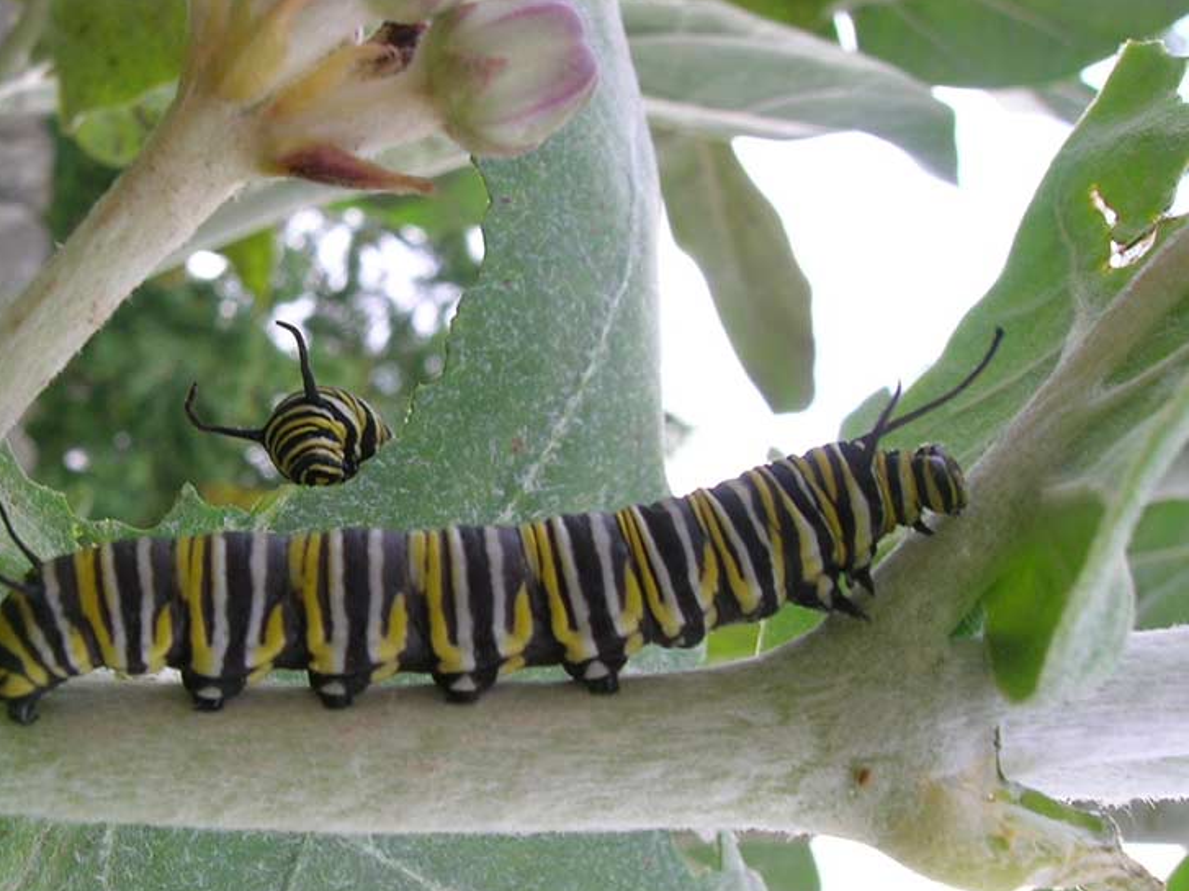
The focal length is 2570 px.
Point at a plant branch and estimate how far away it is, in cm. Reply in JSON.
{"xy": [102, 264], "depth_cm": 14.2}
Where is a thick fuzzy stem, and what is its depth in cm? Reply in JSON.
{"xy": [592, 762], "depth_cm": 13.0}
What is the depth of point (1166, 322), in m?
0.135
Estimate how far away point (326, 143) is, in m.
0.136
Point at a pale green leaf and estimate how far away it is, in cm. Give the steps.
Location: (772, 82)
Edge pixels: (628, 40), (952, 134)
Span in pixels = sqrt((952 - 628)**2 + (134 - 40)**2) = 337 px
Physical span ~ 2.9 cm
Distance = focal length * physical span / span in pixels = 2570 * 2.9 / 337 = 22.1 cm
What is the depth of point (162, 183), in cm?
13.8
